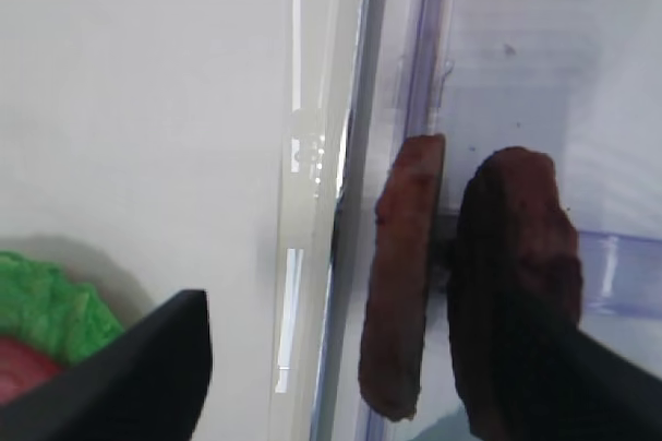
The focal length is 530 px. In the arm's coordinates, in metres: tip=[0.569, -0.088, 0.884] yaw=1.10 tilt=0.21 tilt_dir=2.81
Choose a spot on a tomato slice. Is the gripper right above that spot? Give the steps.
Tomato slice: at (27, 368)
Where the gripper would land: (356, 234)
Error right in the image ≈ -0.117 m
Error up in the image ≈ -0.045 m
Image right, in the arm's axes = (cos(yaw), sin(yaw)) = (cos(1.10), sin(1.10)) = (0.454, 0.891)
Image up, in the arm's axes = (-sin(yaw), cos(yaw)) = (-0.891, 0.454)
Move = error right × image right + error up × image up = -0.117 × (0.454, 0.891) + (-0.045) × (-0.891, 0.454) = (-0.013, -0.125) m
Goal = tip + move = (0.569, -0.088) + (-0.013, -0.125) = (0.556, -0.213) m
Length of the move = √((-0.013)² + (-0.125)²) = 0.126 m
Lined up (within 0.02 m)? 0.126 ≥ 0.02, so no
